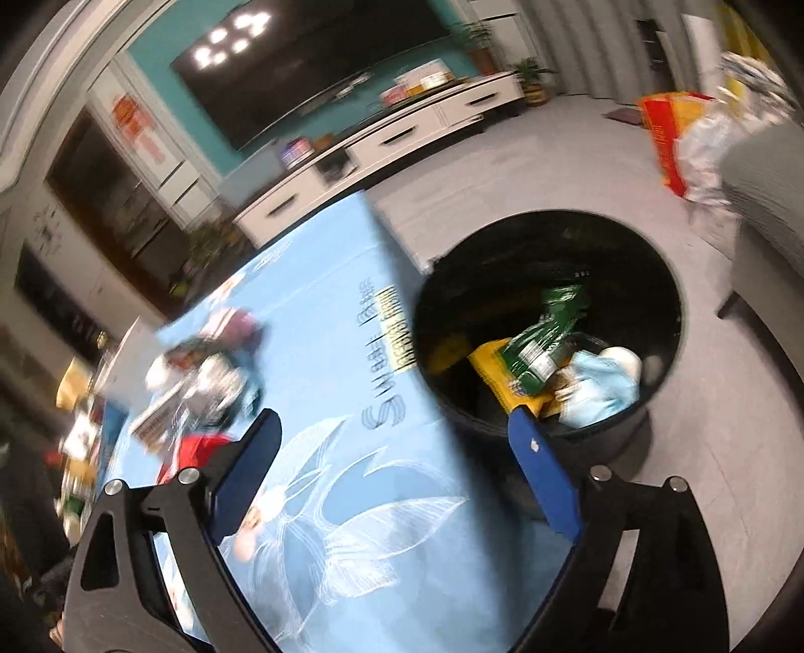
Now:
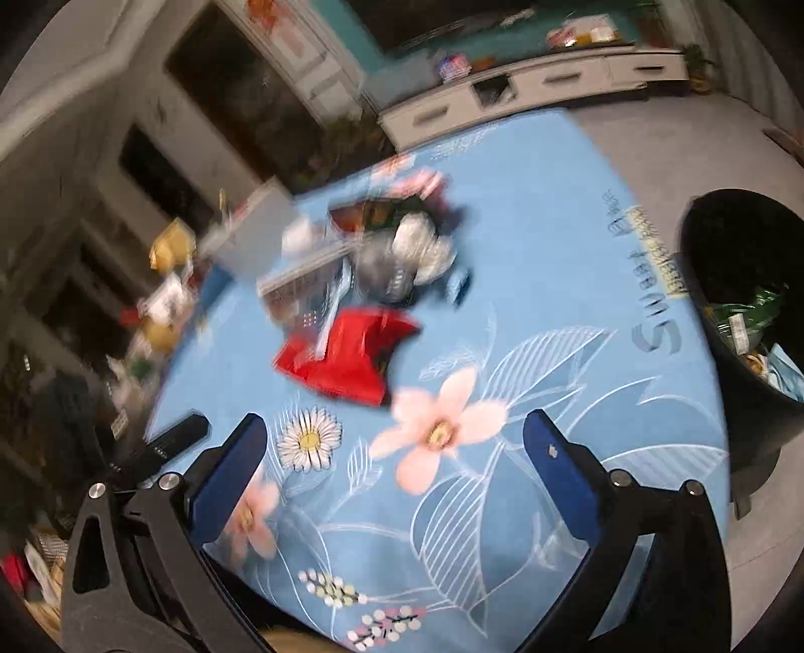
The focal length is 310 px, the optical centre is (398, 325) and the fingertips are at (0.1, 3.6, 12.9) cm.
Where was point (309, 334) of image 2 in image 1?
[169, 457]
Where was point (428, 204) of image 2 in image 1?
[223, 341]
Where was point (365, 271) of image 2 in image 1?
[190, 404]
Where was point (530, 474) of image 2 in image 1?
[303, 536]
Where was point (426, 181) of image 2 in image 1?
[220, 322]
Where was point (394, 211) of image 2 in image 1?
[203, 350]
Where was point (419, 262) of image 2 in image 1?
[218, 392]
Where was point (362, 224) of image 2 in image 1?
[189, 361]
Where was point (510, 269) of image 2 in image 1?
[290, 376]
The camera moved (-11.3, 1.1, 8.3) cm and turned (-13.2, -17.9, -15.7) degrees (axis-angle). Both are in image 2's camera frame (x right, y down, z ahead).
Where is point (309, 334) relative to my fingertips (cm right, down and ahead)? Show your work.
Same point in image 1: (169, 457)
Lens distortion: too large to triangulate
Estimated depth ≈ 28.5 cm
Right of the camera ≈ -8.5 cm
Down from the camera ≈ 0.8 cm
Offset = (right, down, depth) - fingertips = (-8.5, 0.8, 28.5) - (0.1, 3.6, 12.9) = (-8.6, -2.8, 15.6) cm
Would the fingertips close on that exact spot? no
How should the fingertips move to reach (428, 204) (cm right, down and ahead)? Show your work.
Same point in image 1: (223, 341)
Lens distortion: too large to triangulate
Estimated depth ≈ 25.9 cm
Right of the camera ≈ 2.7 cm
Down from the camera ≈ -10.8 cm
Offset = (right, down, depth) - fingertips = (2.7, -10.8, 25.9) - (0.1, 3.6, 12.9) = (2.6, -14.4, 13.0) cm
Would the fingertips close on that exact spot? no
